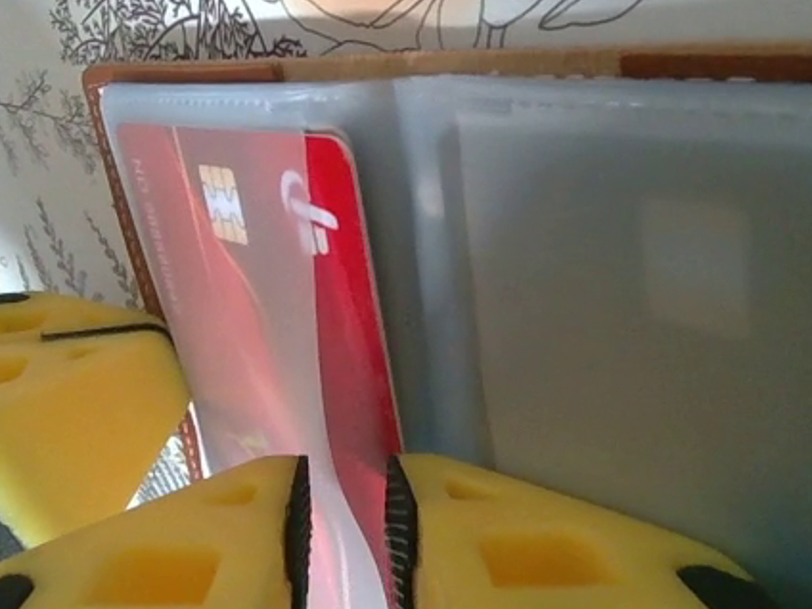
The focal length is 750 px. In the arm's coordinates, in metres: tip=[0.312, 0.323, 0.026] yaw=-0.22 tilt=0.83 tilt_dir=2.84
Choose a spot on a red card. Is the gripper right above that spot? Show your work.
Red card: at (282, 357)
Where the gripper would land: (364, 480)
Gap right in the image ≈ -0.014 m
Gap up in the image ≈ 0.013 m
Image right, in the arm's axes = (cos(yaw), sin(yaw)) = (cos(-0.22), sin(-0.22)) = (0.976, -0.218)
Image up, in the arm's axes = (-sin(yaw), cos(yaw)) = (0.218, 0.976)
Move = gap right × image right + gap up × image up = -0.014 × (0.976, -0.218) + 0.013 × (0.218, 0.976) = (-0.011, 0.016) m
Target = tip + move = (0.312, 0.323) + (-0.011, 0.016) = (0.301, 0.339) m
Distance to move = √((-0.011)² + 0.016²) = 0.019 m
Lined up (within 0.02 m)? 0.019 < 0.02, so yes
